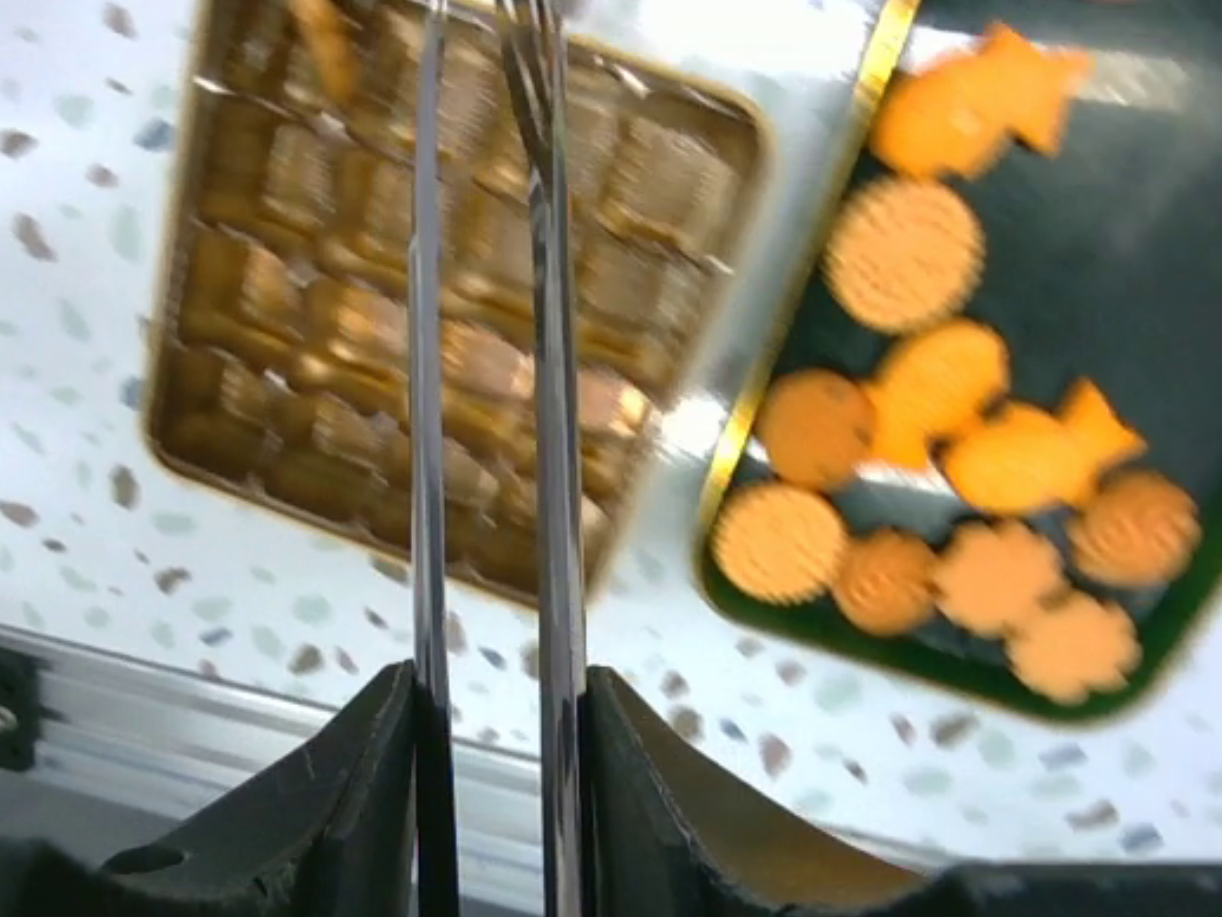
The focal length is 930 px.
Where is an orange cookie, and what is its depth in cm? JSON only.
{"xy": [814, 426], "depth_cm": 33.1}
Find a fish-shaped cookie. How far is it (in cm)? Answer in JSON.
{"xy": [1024, 462], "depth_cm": 32.0}
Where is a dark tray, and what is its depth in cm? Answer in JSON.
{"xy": [1114, 284], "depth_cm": 31.0}
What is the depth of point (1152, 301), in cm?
31.0
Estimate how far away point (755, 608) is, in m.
0.366
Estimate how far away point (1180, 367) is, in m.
0.316
